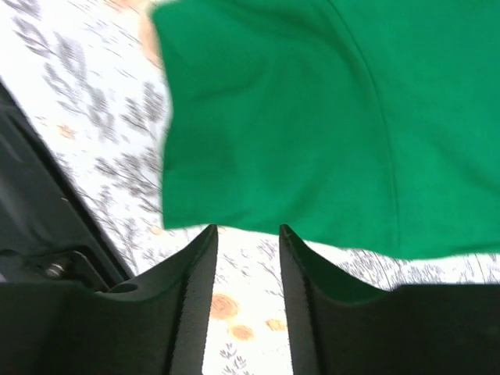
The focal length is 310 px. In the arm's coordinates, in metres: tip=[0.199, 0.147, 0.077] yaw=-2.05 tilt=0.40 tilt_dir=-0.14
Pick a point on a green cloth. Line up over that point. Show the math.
Green cloth: at (339, 120)
Where the gripper would land: (262, 174)
Offset right in the picture ≈ 0.045 m
Offset up in the picture ≈ 0.038 m
Picture right, in the arm's axes = (cos(yaw), sin(yaw)) = (cos(-2.05), sin(-2.05)) = (-0.461, -0.887)
Picture up, in the arm's axes = (-sin(yaw), cos(yaw)) = (0.887, -0.461)
Move = offset right * picture right + offset up * picture up = 0.045 * (-0.461, -0.887) + 0.038 * (0.887, -0.461) = (0.013, -0.057) m
Target = tip + move = (0.199, 0.147) + (0.013, -0.057) = (0.212, 0.090) m
Length of the move = sqrt(0.013^2 + (-0.057)^2) = 0.058 m
Already lined up (within 0.02 m)? 0.058 >= 0.02, so no
